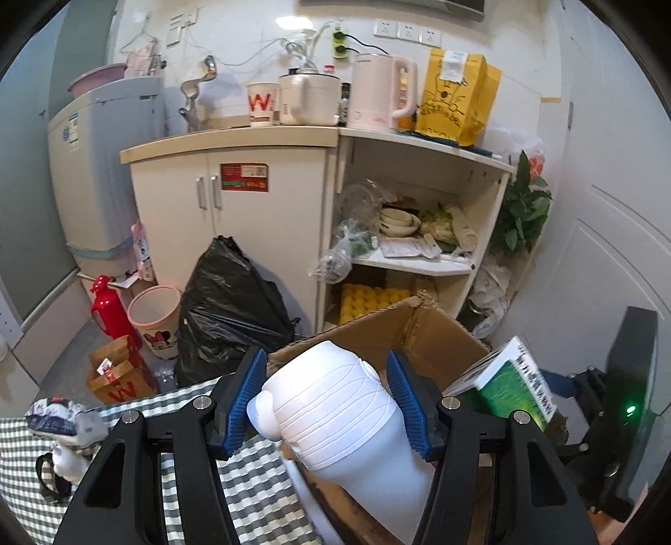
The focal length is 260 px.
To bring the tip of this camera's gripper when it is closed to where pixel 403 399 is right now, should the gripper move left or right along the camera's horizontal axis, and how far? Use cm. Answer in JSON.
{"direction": "right", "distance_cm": 3.0}

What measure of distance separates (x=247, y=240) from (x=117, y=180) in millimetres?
592

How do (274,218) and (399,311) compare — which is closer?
(399,311)

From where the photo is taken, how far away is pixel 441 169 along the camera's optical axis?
867 millimetres

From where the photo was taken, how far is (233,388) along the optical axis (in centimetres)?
8.5

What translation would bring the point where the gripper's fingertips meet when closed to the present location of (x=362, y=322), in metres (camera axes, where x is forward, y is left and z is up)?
(0.158, -0.043, -0.004)

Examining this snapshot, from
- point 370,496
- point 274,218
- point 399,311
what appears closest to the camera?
point 370,496

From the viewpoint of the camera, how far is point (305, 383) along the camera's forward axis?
7.8 cm

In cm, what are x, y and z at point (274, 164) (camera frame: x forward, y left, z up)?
(59.3, 12.7, 31.2)

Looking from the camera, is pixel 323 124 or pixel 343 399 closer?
pixel 343 399

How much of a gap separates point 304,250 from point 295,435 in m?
0.677

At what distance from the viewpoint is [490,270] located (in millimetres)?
873

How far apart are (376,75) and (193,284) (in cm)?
80.1

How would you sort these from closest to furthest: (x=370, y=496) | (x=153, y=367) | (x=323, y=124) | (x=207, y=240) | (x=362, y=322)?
(x=370, y=496) < (x=362, y=322) < (x=323, y=124) < (x=207, y=240) < (x=153, y=367)

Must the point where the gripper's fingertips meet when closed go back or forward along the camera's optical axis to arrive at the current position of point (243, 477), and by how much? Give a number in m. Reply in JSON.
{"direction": "forward", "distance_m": 0.087}

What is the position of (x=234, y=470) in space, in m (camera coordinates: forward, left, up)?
(0.223, 0.102, -0.204)

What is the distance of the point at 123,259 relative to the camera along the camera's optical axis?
81.1 centimetres

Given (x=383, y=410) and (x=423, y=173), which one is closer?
(x=383, y=410)

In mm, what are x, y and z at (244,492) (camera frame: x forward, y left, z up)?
(202, 87, -219)

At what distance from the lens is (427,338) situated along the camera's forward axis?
0.342m

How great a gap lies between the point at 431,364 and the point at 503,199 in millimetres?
655

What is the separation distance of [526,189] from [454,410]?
905 mm

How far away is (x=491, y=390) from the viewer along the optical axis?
15.8 centimetres

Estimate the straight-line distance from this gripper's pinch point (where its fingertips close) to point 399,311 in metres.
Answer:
0.208

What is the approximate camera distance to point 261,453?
241 millimetres

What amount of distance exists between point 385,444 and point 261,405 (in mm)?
44

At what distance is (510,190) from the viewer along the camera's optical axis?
64.4 centimetres
